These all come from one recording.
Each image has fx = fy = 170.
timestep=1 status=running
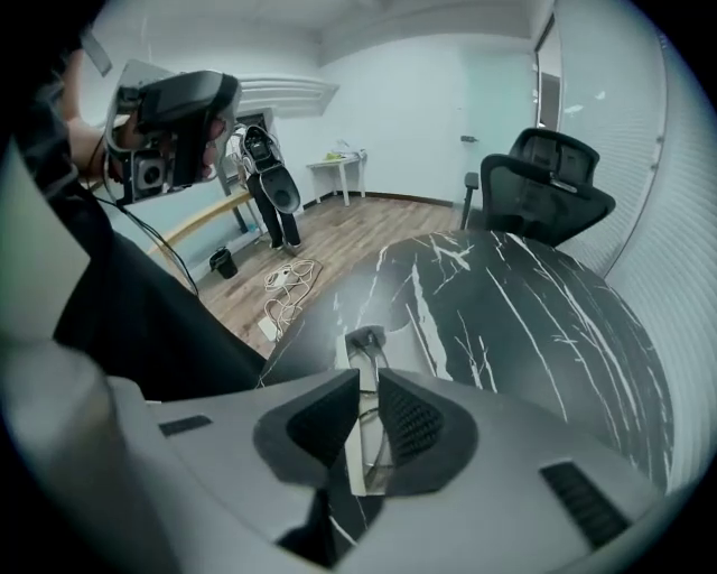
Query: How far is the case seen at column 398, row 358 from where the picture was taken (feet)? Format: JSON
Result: {"result_ft": 0.6}
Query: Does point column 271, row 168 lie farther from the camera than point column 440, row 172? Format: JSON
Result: {"result": false}
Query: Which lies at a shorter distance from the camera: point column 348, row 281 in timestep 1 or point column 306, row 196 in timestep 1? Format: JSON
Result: {"result": "point column 348, row 281 in timestep 1"}
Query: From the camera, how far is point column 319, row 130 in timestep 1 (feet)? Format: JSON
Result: {"result_ft": 7.8}
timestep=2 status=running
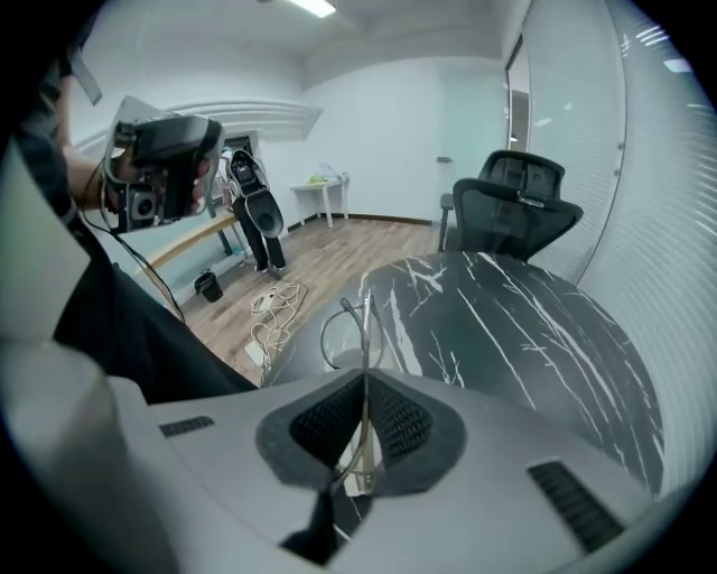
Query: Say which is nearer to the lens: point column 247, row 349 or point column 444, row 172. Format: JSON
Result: {"result": "point column 247, row 349"}
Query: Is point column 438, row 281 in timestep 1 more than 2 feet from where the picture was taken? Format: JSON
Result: {"result": false}
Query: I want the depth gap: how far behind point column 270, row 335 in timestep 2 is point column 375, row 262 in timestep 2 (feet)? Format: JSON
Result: {"result_ft": 2.3}
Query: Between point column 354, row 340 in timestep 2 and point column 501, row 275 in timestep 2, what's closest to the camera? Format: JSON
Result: {"result": "point column 354, row 340 in timestep 2"}
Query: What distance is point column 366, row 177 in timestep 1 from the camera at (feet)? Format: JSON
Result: {"result_ft": 8.8}
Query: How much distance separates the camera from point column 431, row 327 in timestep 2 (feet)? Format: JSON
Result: {"result_ft": 0.9}
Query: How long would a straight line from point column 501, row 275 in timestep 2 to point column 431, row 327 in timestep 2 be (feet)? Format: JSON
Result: {"result_ft": 0.8}
